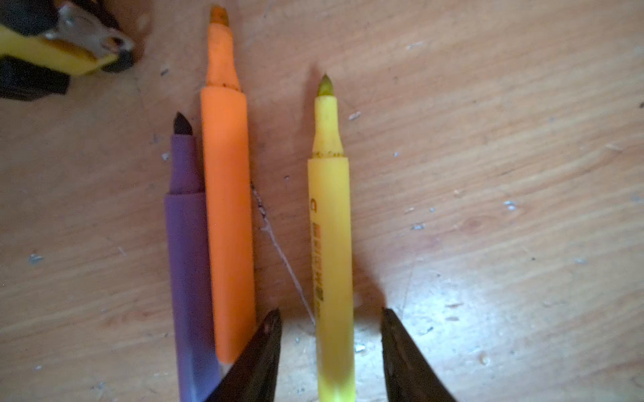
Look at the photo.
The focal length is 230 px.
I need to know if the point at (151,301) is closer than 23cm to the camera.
Yes.
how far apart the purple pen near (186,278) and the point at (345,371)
6.7cm.
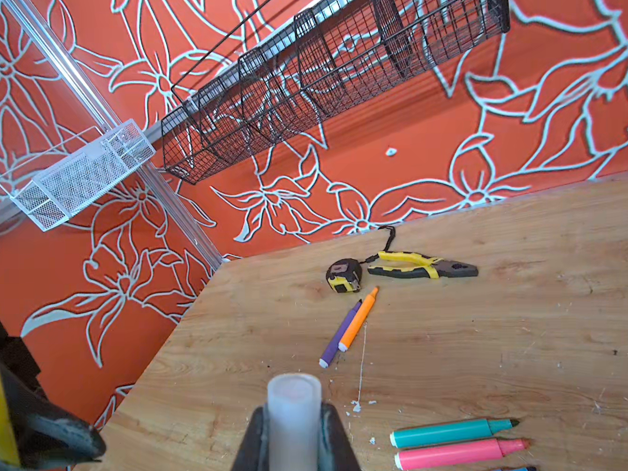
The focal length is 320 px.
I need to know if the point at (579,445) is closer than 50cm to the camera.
Yes.
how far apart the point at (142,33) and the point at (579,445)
87.3cm.
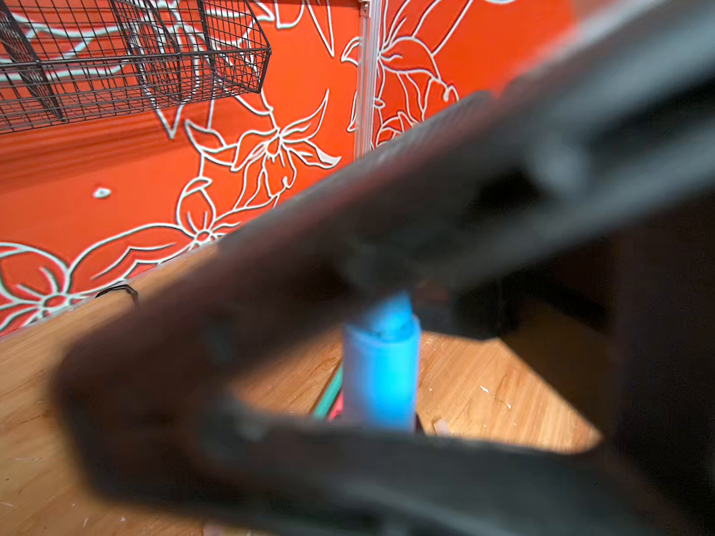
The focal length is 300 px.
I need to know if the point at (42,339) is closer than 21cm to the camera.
No.
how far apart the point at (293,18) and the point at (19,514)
72.5cm.
